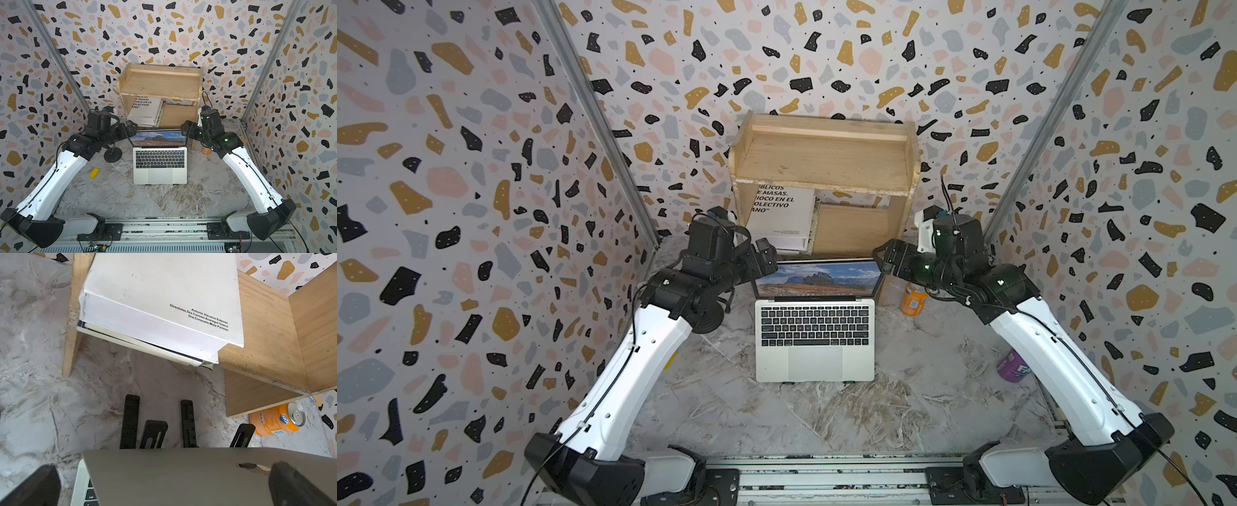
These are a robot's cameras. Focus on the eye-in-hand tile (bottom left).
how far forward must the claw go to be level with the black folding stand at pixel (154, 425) 137 millimeters.
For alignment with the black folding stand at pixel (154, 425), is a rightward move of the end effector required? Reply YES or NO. NO
